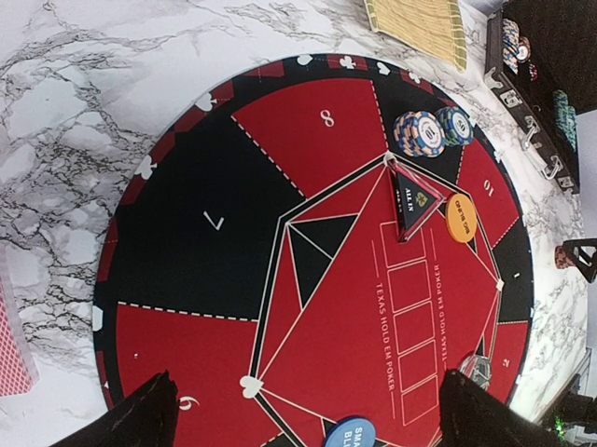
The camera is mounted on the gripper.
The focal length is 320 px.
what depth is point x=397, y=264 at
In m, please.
Roughly 0.245 m.
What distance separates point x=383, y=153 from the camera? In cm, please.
Roughly 25.1 cm.
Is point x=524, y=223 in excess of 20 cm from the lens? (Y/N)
Y.
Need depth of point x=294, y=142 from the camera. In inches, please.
Roughly 8.6 in.
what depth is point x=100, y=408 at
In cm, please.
Roughly 14.6 cm.
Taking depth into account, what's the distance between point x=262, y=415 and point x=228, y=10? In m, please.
Roughly 0.306 m.
